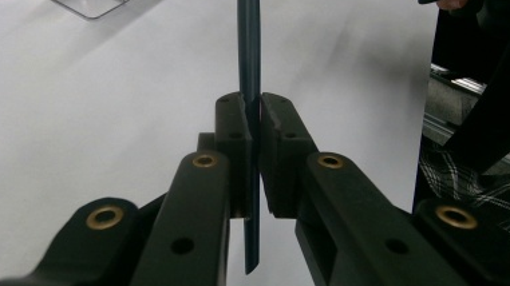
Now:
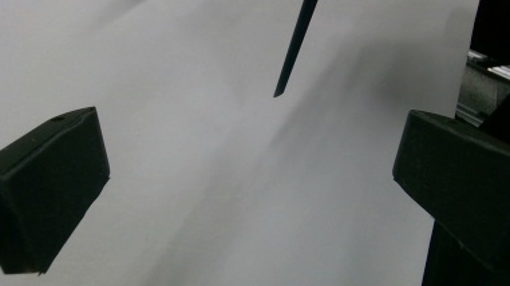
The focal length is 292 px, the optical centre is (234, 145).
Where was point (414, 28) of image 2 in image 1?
[379, 56]
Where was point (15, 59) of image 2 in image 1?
out of view
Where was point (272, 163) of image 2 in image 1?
hidden
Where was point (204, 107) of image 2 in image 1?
[176, 145]
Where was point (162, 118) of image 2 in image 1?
[133, 158]
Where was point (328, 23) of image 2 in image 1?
[298, 53]
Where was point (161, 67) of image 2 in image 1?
[131, 104]
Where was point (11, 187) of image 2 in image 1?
on the gripper
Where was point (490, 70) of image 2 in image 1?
[454, 82]
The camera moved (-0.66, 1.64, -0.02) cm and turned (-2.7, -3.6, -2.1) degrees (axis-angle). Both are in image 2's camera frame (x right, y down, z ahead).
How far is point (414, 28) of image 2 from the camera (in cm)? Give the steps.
In image 1: (379, 56)
Lens distortion: small
Without the rotation = (379, 56) rotated by (2.7, 3.6, 2.1) degrees = (409, 43)
Parallax in y = 43 - 28 = 15 px
Pixels from centre = 43 - 145 = -102 px
Depth = (focal length * move down - pixels from centre * move ahead) / parallax = (292 * 1.64 - (-102) * (-0.02)) / 15 = (478.88 - 2.04) / 15 = 476.84 / 15 = 31.8 cm
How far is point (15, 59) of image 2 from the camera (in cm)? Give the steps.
In image 1: out of view, so can't triangulate
Depth by eye ~ 20.8 cm
